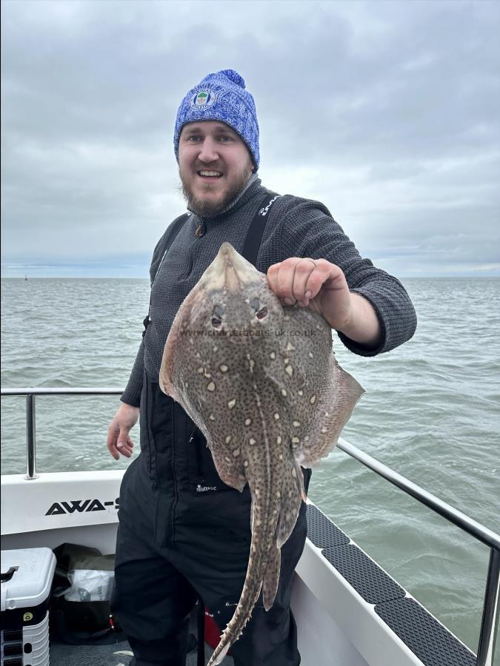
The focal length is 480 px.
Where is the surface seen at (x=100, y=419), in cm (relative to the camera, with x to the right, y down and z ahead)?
(-292, 170, 941)

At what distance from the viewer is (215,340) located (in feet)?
4.65

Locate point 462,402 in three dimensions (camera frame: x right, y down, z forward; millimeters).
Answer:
(4389, 1445, 9961)

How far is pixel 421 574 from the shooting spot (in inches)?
228

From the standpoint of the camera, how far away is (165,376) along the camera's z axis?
1.53m

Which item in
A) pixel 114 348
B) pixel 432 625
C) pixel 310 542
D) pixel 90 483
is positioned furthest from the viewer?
pixel 114 348

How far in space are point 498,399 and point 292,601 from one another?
6691 mm

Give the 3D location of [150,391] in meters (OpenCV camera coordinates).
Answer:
(-0.42, 0.24, 2.03)

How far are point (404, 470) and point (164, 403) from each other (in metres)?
7.27

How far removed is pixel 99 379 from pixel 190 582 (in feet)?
37.1

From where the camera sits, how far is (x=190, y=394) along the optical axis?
4.94 feet

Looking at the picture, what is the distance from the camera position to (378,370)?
13.2 metres

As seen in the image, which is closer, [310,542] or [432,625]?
[432,625]

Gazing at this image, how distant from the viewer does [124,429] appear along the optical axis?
2.55 m

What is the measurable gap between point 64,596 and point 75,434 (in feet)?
19.4

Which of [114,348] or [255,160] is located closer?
[255,160]

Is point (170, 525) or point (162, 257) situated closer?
point (170, 525)

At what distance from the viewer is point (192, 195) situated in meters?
2.09

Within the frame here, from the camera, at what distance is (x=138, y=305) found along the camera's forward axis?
1453 inches

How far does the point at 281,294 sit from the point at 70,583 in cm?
285

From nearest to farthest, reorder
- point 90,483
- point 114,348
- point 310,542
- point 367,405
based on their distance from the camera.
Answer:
point 310,542, point 90,483, point 367,405, point 114,348

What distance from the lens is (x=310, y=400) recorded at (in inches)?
58.6

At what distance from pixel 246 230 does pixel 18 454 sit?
7933 mm
